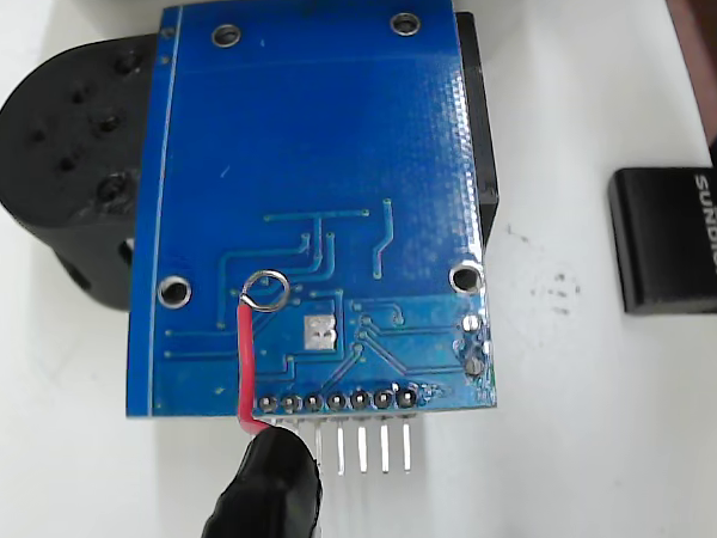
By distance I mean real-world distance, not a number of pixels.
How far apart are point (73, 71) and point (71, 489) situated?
13.5 cm

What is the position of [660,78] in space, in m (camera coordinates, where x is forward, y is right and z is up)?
(0.299, 0.119, 0.076)

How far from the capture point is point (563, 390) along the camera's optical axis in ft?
0.840

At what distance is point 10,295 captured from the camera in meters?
0.275

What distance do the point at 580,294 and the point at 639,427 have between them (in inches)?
1.95

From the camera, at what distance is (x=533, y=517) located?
242 millimetres

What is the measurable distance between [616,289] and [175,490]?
0.160 m

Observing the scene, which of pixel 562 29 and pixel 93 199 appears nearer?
pixel 93 199

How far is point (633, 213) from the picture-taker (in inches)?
10.50

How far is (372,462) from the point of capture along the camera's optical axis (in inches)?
9.85

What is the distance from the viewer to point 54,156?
222 millimetres

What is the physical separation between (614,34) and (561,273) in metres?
0.110

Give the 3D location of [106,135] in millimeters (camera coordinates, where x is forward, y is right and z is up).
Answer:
(223, -72, 38)

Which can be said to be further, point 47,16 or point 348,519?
point 47,16

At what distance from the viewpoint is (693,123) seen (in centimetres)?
29.2

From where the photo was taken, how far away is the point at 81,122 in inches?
8.89

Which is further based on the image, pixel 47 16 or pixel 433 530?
pixel 47 16

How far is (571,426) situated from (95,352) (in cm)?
16.0

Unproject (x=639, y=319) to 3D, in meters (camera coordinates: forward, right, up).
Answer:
(0.263, 0.094, -0.017)

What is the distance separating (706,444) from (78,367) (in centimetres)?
21.4

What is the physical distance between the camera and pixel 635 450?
0.812 ft
